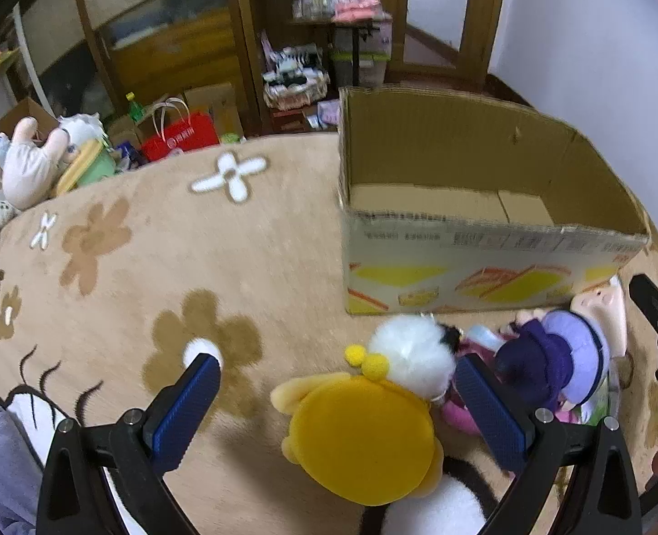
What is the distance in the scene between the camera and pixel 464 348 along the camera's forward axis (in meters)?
0.157

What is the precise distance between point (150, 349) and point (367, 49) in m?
1.450

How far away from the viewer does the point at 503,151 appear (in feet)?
0.717

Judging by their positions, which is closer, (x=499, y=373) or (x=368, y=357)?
(x=499, y=373)

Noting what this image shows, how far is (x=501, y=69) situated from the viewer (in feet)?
4.294

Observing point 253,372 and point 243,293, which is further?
point 243,293

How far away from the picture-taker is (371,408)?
139mm

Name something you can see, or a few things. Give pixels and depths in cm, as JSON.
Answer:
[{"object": "yellow plush toy", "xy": [365, 438], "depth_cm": 12.9}, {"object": "carpet", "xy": [115, 260], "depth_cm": 25.4}]

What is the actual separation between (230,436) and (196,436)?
0.029 metres

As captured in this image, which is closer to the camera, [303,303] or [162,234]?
[303,303]

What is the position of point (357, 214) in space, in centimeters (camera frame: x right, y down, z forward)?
(1.2, -2.2, 11.5)

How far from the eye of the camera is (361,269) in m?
0.150

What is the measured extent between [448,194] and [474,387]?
23.1cm

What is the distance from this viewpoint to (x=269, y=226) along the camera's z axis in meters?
0.259

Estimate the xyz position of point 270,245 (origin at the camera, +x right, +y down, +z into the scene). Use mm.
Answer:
(-52, -20, 248)

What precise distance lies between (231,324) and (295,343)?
0.054m

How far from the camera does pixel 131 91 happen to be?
0.915 metres

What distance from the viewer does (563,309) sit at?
0.199 m
